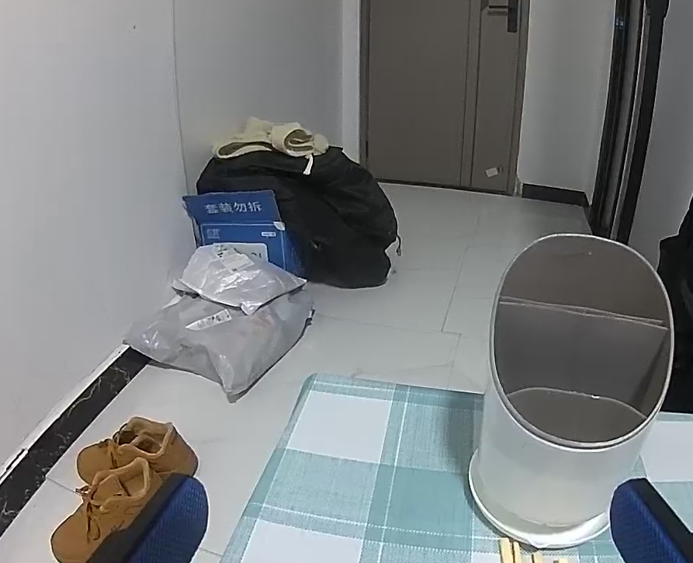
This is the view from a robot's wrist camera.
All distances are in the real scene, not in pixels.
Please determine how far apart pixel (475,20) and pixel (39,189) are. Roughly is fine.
around 2097mm

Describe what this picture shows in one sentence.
A white slant-topped container with inner dividers stands on a checked cloth, with shoes, bags and a blue box on the tiled floor of a hallway leading to a door.

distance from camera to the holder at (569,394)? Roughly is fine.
around 237mm

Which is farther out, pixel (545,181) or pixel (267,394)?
pixel (545,181)

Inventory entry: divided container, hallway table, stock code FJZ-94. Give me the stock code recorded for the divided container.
FJZ-94

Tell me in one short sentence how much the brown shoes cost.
The photo doesn't show what the shoes cost, so I can't tell.

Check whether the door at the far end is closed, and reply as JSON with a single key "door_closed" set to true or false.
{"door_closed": true}

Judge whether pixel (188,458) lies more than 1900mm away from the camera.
nope

